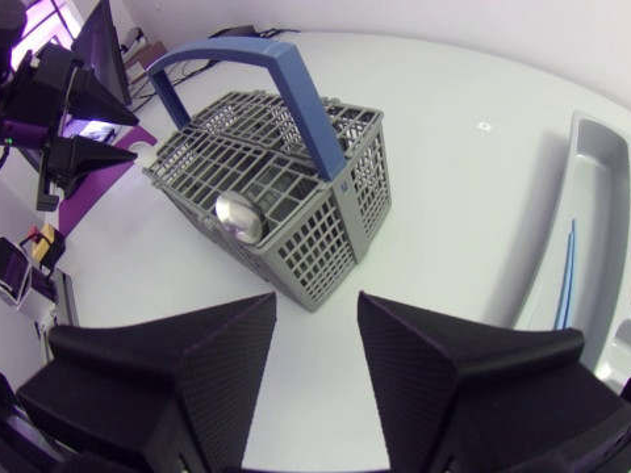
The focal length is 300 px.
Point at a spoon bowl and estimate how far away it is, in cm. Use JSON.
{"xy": [235, 216], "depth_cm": 16.9}
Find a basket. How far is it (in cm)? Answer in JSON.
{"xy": [274, 184], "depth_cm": 20.6}
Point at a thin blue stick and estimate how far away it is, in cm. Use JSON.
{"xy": [568, 268], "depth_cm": 20.8}
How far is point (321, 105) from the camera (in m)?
0.167
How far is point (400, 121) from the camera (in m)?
0.401
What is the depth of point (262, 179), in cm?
21.3
